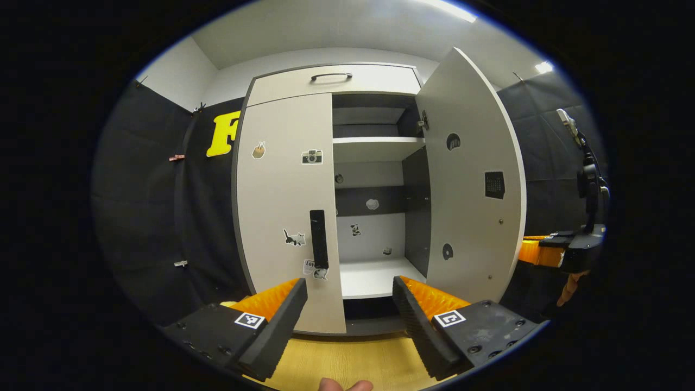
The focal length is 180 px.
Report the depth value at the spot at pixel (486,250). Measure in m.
The depth is 0.192 m.
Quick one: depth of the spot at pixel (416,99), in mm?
383 mm, roughly.
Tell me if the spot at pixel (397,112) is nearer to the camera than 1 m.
Yes
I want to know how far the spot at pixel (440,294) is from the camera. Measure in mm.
Somewhere near 96 mm.
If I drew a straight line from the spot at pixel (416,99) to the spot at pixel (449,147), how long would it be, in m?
roughly 0.220 m
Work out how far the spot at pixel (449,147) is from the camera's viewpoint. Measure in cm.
Depth: 28.9 cm.
